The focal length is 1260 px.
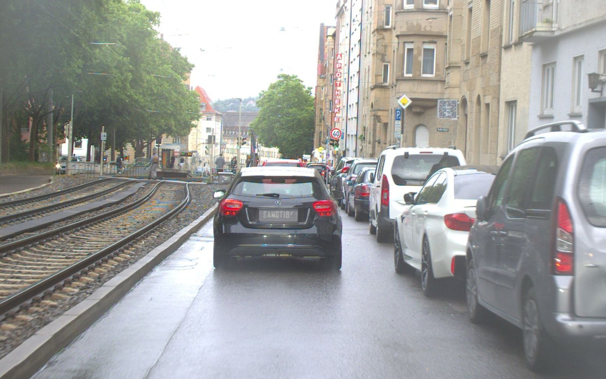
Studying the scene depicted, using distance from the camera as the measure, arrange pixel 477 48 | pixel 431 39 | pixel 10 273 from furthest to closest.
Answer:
pixel 431 39, pixel 477 48, pixel 10 273

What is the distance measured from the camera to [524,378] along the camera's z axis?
913 centimetres

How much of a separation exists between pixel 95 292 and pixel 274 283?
8.98 ft

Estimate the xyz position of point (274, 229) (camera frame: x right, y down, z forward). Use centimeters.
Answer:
(-37, 52, 1654)

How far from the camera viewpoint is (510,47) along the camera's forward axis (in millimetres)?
38213

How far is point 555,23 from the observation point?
101ft

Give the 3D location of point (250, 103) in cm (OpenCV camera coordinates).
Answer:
(-316, -518, 7658)

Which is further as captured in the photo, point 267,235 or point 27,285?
point 267,235

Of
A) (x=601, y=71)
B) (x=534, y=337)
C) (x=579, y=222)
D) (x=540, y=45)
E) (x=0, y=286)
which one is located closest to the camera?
(x=579, y=222)

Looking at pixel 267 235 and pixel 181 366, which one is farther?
pixel 267 235

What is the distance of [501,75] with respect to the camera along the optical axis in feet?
131

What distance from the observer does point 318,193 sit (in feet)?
54.1

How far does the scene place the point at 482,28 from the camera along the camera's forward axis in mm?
45204

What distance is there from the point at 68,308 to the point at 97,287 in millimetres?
2323

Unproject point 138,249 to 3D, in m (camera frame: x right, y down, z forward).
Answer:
(-2.63, 0.95, 20.24)

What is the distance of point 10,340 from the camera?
416 inches

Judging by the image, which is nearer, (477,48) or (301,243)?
(301,243)

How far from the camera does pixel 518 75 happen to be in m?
36.8

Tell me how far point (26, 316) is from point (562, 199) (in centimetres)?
556

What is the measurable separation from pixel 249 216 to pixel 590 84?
14313 mm

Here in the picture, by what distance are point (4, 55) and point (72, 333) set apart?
5963cm

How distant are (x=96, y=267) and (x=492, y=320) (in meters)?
6.79

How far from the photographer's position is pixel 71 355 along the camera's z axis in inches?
376
